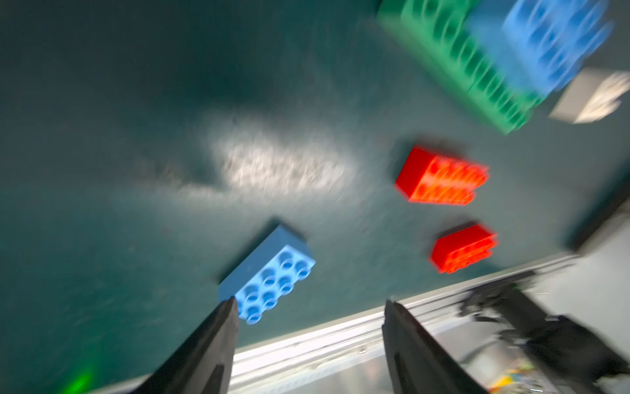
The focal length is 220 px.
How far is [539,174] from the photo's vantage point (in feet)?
0.805

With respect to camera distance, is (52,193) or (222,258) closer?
(52,193)

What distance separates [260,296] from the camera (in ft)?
0.484

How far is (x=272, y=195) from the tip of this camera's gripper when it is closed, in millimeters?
68

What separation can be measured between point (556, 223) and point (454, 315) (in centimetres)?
21.4

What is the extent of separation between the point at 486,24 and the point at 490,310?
0.505 meters

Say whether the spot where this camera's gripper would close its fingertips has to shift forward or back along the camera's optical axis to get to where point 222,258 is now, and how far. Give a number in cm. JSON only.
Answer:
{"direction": "forward", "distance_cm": 5.2}

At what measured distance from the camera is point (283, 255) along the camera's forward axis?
0.139 metres

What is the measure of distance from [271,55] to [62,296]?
0.165m

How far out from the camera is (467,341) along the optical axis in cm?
53.7

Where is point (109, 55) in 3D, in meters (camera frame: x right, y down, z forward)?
(-0.074, -0.046, 0.080)

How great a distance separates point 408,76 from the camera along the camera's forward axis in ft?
0.415

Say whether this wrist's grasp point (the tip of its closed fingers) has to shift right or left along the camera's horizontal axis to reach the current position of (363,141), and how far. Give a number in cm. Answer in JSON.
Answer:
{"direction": "right", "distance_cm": 3.2}

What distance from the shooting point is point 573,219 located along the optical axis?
36.9 centimetres

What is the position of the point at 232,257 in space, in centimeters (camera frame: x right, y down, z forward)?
(-5.4, 4.2, 15.0)

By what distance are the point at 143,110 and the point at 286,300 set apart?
0.556 ft

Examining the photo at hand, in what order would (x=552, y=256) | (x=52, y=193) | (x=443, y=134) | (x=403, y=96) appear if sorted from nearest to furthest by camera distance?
(x=52, y=193) → (x=403, y=96) → (x=443, y=134) → (x=552, y=256)

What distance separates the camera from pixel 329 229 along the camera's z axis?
16.9 centimetres

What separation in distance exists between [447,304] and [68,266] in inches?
17.51

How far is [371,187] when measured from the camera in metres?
0.163

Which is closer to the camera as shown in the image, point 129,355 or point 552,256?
point 129,355

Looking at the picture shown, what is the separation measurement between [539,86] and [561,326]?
0.423 metres

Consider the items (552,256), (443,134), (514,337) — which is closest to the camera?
(443,134)

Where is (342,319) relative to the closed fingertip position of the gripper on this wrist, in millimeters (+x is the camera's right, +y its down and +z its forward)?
(34, 88, 160)

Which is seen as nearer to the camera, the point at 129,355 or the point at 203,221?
the point at 203,221

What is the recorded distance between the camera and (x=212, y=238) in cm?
13.6

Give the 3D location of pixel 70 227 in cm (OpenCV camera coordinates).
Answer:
(-11.6, 1.6, 10.5)
